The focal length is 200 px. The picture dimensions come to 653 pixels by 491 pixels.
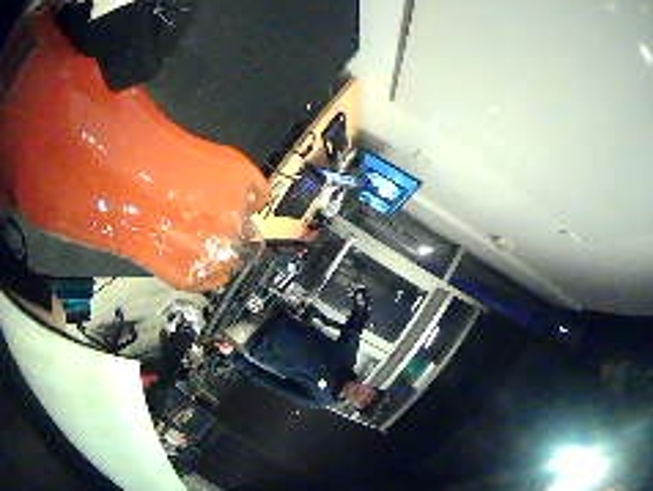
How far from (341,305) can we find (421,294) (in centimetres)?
91.4

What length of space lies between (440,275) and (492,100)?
2174mm

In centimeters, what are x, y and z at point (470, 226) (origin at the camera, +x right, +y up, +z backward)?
(121.3, 9.6, -154.2)

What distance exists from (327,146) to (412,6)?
1.994ft

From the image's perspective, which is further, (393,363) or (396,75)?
(393,363)

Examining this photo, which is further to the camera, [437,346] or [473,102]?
[437,346]

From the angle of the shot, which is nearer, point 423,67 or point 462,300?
point 423,67

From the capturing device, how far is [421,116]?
0.725 metres

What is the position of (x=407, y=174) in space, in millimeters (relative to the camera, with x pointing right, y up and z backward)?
(430, 362, -1003)

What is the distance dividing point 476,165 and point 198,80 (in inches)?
43.54

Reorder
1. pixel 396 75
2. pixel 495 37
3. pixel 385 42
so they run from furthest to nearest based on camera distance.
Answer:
pixel 396 75 > pixel 385 42 > pixel 495 37

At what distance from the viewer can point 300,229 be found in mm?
1242

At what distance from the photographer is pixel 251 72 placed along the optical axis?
0.295 m

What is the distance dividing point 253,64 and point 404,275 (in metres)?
2.333

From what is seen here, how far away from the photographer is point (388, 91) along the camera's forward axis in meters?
0.690

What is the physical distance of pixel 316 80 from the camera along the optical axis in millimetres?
469

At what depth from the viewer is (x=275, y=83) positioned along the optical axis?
36.5 cm

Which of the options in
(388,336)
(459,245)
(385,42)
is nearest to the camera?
(385,42)

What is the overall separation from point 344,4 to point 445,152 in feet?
2.673

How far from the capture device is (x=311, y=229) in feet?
4.786

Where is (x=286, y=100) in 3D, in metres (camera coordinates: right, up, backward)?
(-0.110, 0.356, -0.434)

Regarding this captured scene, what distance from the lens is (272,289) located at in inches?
53.57

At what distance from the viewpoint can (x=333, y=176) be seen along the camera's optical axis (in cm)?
82.6
